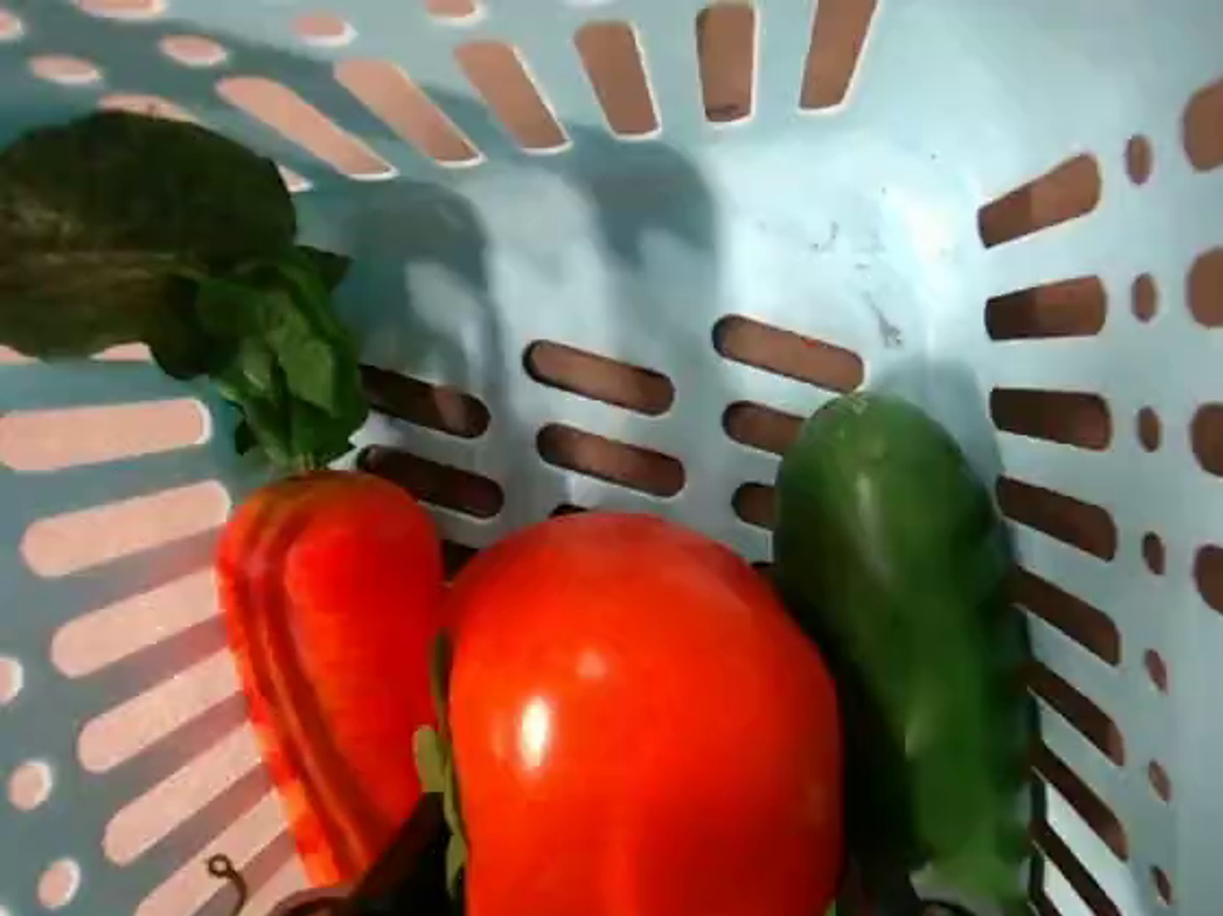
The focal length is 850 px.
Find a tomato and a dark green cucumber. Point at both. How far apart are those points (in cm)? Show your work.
Tomato: pixel (645, 734), depth ~ 11.8 cm
Dark green cucumber: pixel (893, 555), depth ~ 15.2 cm
Offset across the image ~ 4.9 cm
Depth offset = 15.2 - 11.8 = 3.4 cm
Distance = sqrt(offset across the image**2 + depth offset**2) = sqrt(4.9**2 + 3.4**2) = 6.0 cm
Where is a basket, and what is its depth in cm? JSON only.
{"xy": [640, 227], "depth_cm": 17.4}
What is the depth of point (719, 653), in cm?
12.4
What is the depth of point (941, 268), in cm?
16.7
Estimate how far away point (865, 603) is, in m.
0.153
